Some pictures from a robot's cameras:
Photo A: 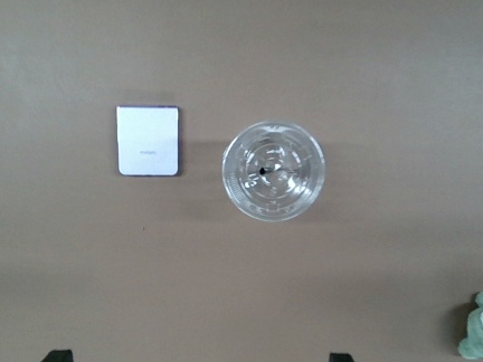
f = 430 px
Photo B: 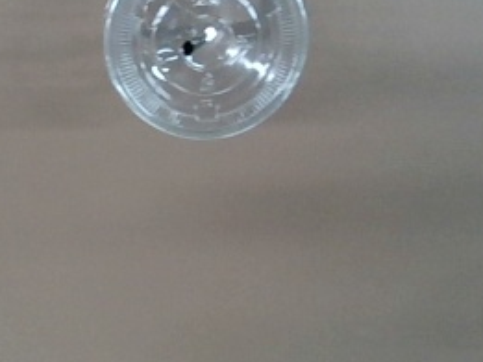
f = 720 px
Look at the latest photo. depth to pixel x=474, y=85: 535 mm
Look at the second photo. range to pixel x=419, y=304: 589 mm
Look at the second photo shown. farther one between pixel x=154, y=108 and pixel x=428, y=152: pixel x=428, y=152
